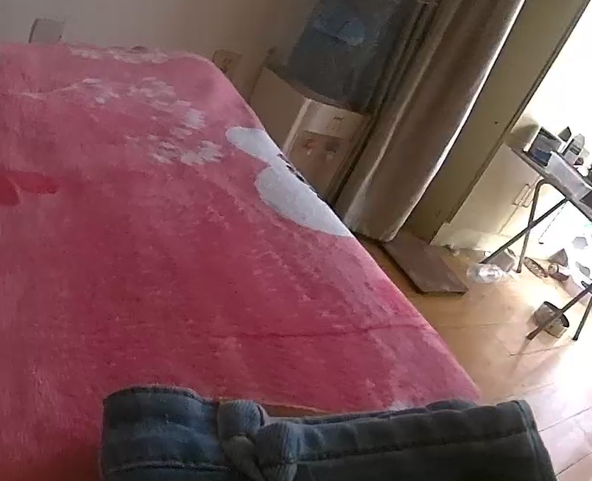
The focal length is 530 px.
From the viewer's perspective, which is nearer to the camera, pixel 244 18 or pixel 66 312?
pixel 66 312

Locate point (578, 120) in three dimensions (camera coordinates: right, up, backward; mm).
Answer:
(1008, 478, -1723)

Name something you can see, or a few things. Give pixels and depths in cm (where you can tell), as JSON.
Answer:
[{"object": "folding table", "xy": [571, 200], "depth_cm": 147.4}, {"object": "water dispenser", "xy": [321, 106]}, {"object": "jeans", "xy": [321, 438], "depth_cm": 16.3}, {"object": "bed", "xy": [16, 263], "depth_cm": 26.8}]

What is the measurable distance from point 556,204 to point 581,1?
29.70 inches

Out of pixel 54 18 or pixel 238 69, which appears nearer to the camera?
pixel 54 18

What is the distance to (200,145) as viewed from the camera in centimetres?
47.0

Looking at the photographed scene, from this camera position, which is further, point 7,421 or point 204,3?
point 204,3

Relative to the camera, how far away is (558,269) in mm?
2202

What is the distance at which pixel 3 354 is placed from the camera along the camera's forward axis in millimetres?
217

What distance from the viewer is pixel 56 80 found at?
480mm

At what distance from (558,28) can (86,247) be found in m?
1.612

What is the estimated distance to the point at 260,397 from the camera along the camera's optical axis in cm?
26.2

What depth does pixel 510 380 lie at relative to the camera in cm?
141.9

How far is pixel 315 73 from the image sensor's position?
1.424 m

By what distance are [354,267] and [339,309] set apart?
0.195ft

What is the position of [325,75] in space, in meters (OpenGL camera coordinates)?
(0.080, 0.453, -1.414)

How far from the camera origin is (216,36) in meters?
1.433

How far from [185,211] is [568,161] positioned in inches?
60.15
